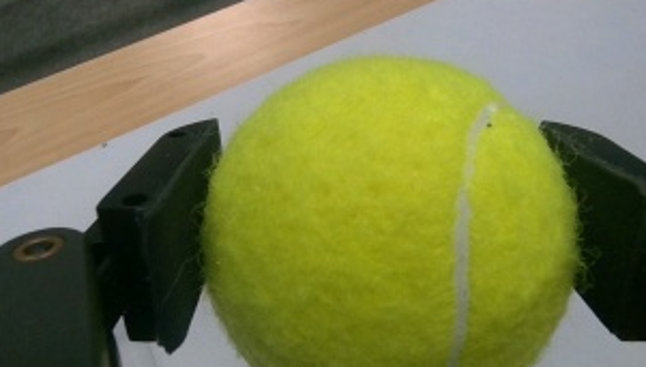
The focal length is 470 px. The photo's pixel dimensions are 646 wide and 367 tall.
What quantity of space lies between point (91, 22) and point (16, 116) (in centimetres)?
117.7

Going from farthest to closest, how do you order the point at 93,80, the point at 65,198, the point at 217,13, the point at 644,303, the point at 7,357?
the point at 217,13
the point at 93,80
the point at 65,198
the point at 644,303
the point at 7,357

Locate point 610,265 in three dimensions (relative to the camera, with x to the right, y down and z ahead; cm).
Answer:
(5.1, 1.4, 7.9)

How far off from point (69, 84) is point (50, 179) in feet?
0.337

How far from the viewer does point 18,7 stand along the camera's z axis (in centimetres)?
140.8

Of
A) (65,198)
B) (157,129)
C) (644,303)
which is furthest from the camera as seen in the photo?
(157,129)

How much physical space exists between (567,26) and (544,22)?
0.018m

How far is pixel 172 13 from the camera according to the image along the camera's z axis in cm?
138.4

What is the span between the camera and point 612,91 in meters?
0.320

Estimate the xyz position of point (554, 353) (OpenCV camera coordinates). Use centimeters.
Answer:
(12.2, 8.9, 23.5)

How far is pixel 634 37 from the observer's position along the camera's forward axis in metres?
0.346

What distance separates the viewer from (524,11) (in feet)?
1.189

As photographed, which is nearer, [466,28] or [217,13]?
[466,28]

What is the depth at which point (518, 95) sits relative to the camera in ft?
1.052

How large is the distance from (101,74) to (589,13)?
0.386 metres

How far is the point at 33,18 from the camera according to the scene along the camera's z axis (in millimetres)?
1384

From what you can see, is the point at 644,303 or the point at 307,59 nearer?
the point at 644,303

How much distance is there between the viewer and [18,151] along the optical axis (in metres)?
0.341

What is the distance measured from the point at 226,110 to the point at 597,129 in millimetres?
252

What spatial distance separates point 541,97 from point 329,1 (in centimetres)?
20.0

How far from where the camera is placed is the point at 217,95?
331mm

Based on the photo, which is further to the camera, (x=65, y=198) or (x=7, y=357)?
(x=65, y=198)

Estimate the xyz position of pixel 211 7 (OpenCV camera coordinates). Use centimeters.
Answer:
(-32.5, -51.7, 139.6)
